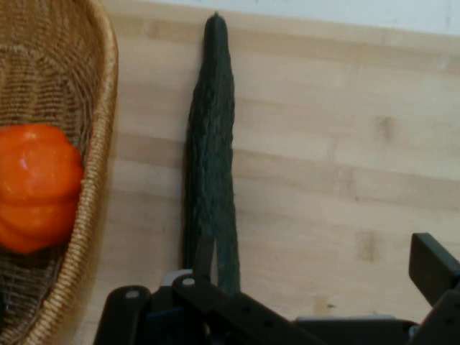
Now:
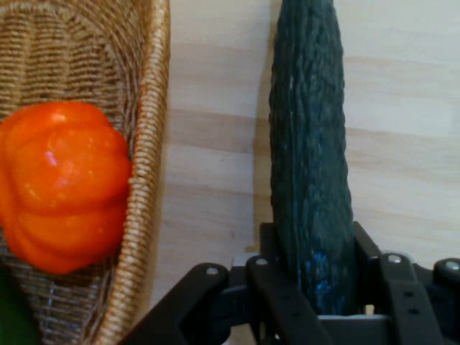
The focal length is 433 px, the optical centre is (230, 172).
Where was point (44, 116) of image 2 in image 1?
[20, 134]
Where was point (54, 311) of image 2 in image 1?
[16, 287]
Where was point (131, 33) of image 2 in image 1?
[89, 73]
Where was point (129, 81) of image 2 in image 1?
[86, 110]
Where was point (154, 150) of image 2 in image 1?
[100, 161]
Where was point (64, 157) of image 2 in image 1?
[33, 164]
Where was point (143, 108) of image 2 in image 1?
[94, 130]
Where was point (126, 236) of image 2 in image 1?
[76, 220]
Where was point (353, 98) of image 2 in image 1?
[258, 130]
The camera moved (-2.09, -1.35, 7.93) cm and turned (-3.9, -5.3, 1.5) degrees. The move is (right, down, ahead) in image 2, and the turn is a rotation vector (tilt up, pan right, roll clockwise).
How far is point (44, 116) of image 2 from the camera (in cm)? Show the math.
In image 1: (20, 134)
Lens distortion: small
Corrected for the turn = (20, 134) rotated by (3.9, 5.3, -1.5) degrees = (65, 111)
Parallax in x = 65 - 44 = 21 px
Pixels from centre = 65 - 230 = -165 px
Depth = (focal length * move right - pixels from centre * move ahead) / parallax = (433 * (-2.09) - (-165) * 7.93) / 21 = (-904.97 - (-1308.45)) / 21 = 403.48 / 21 = 19.2 cm
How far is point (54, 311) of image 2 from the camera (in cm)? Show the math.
In image 1: (16, 287)
Lens distortion: small
Corrected for the turn = (16, 287) rotated by (3.9, 5.3, -1.5) degrees = (69, 257)
Parallax in y = 257 - 311 = -54 px
Pixels from centre = 257 - 172 = 85 px
Depth = (focal length * move down - pixels from centre * move ahead) / parallax = (433 * (-1.35) - 85 * 7.93) / (-54) = (-584.55 - 674.05) / (-54) = -1258.6 / (-54) = 23.3 cm
